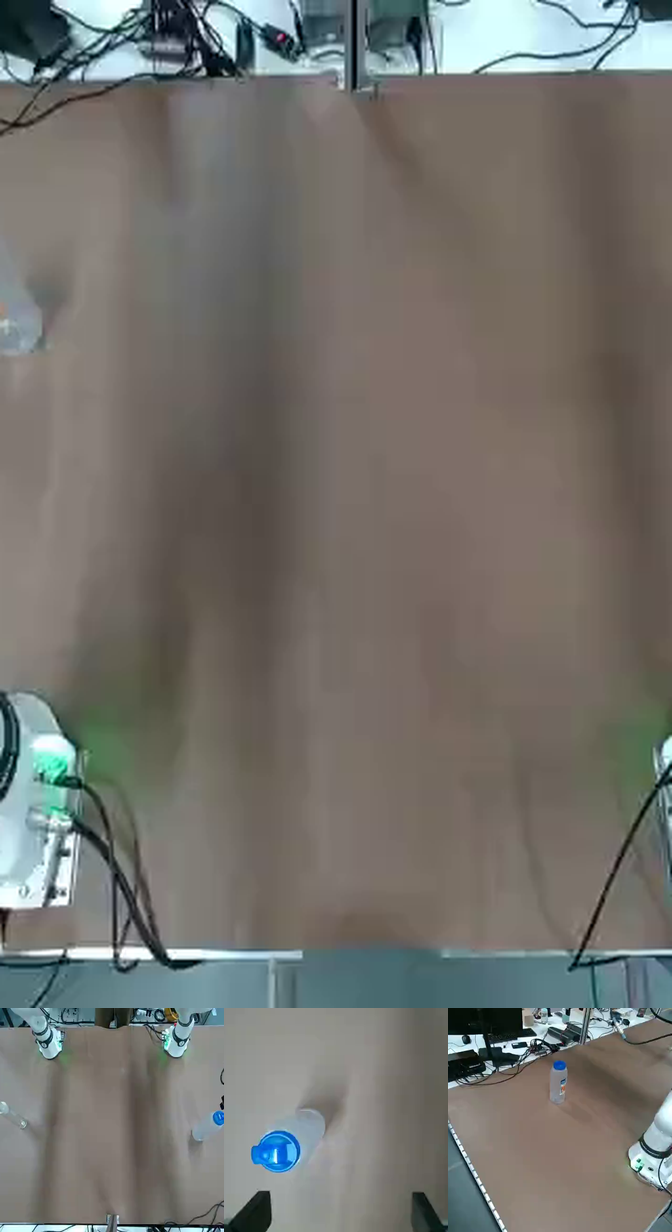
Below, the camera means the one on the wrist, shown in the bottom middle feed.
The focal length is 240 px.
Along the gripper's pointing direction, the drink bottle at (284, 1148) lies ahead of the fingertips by 7.8in.
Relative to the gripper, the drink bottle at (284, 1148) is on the left.
